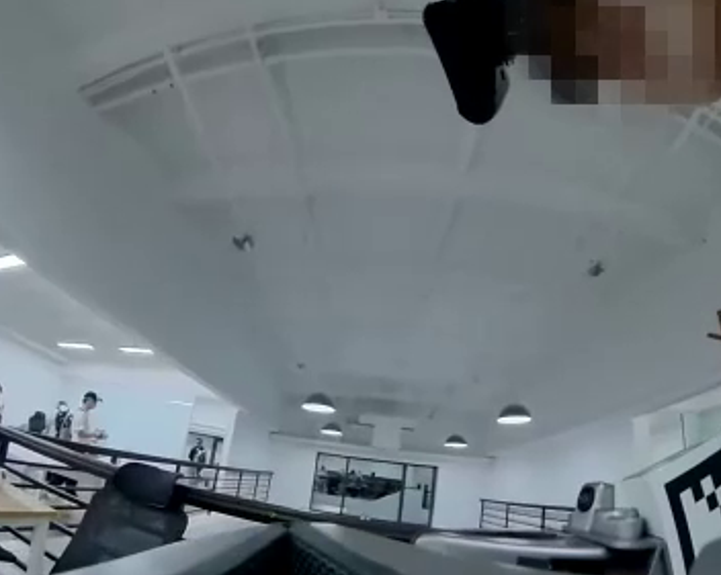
Query: How far into the scene is pixel (523, 414), counting from the camera?
Result: around 448 centimetres
Query: Estimate the distance between the camera and pixel (302, 177).
Result: around 294 centimetres
Query: I need to know if pixel (388, 158) is closer than 460 centimetres to the camera.
Result: yes
Query: Now find how far pixel (144, 526) is from pixel (388, 158).
Result: around 308 centimetres
Query: Please give distance of pixel (9, 502) from pixel (302, 177).
Result: around 319 centimetres
Query: Farther one, pixel (9, 502) or pixel (242, 217)?
Result: pixel (242, 217)
Query: Find out if pixel (144, 526) is farther than 40 centimetres from the camera
Result: yes
